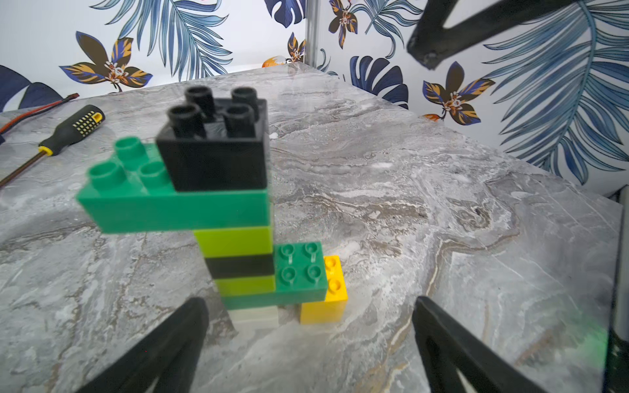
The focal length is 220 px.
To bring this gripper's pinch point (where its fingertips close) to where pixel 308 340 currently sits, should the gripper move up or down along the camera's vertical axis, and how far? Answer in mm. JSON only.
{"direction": "down", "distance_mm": 53}

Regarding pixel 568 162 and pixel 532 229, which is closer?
pixel 532 229

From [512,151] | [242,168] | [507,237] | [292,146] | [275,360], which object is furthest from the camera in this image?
[512,151]

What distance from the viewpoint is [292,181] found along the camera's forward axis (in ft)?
0.906

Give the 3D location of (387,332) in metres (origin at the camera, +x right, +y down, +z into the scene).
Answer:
(0.058, 0.103, 0.166)

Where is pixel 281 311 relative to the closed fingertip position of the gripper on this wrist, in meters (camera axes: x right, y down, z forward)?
(-0.022, 0.040, 0.076)

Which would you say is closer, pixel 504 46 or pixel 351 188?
pixel 351 188

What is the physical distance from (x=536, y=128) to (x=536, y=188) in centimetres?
15.2

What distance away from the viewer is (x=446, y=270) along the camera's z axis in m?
0.206

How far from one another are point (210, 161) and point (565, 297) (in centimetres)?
30.3

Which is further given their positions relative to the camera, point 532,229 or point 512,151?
point 512,151

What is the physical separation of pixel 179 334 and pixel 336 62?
0.727m

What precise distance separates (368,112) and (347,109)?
4.0 cm

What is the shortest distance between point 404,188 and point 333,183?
91mm

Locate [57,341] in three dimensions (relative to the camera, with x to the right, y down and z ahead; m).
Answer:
(-0.170, 0.098, 0.148)

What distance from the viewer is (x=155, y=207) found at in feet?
0.249

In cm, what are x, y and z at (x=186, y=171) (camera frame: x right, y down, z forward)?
(-3.9, -0.5, 7.0)

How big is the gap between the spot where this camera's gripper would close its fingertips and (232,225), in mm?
48

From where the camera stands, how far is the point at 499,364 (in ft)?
0.201

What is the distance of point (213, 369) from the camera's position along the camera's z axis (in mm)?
144

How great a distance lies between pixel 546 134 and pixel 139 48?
80.1cm

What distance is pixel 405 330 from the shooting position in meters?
0.167

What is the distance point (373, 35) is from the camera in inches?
22.08

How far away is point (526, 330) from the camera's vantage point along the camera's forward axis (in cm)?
17.4

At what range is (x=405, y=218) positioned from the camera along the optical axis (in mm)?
246

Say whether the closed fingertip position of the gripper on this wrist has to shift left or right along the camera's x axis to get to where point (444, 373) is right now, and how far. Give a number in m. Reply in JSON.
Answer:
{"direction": "right", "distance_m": 0.048}

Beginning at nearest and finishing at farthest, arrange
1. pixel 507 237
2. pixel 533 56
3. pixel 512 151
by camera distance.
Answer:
1. pixel 507 237
2. pixel 533 56
3. pixel 512 151
